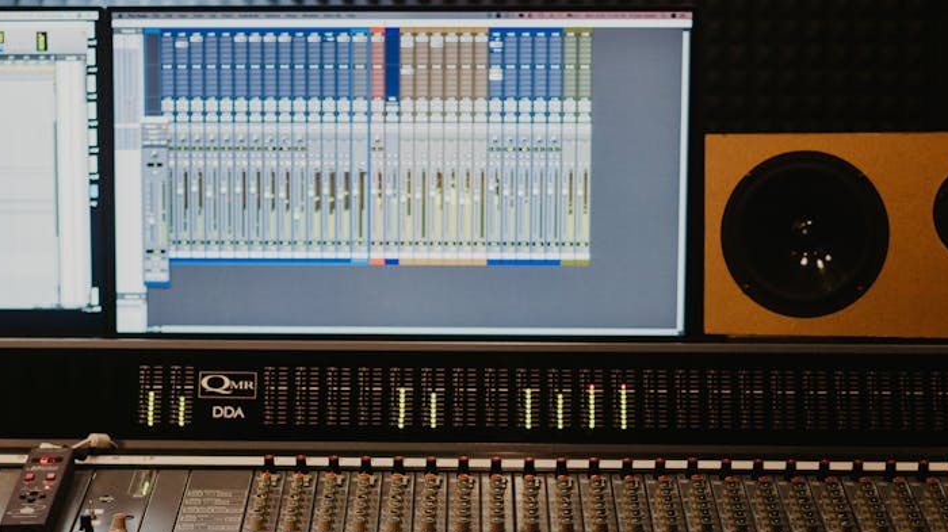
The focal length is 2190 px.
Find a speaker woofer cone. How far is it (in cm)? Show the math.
Location: (803, 233)
Edge pixels: (722, 257), (883, 210)
Span in the image = √((883 − 722)² + (257 − 210)²) = 168 px
Actual span ≈ 16.8 cm
Depth = focal length × actual span / span in the image = 2190 × 16.8 / 168 = 219.0 cm
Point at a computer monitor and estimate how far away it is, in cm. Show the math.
Location: (401, 171)
Edge pixels: (115, 171), (683, 171)
Span in the image = 683 − 115 = 568 px
Actual span ≈ 57.0 cm
Depth = focal length × actual span / span in the image = 2190 × 57.0 / 568 = 219.8 cm
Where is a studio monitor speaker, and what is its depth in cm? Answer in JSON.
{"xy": [894, 234], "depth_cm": 217.7}
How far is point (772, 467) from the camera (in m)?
2.08
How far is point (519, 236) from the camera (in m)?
2.20
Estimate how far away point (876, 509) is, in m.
1.99
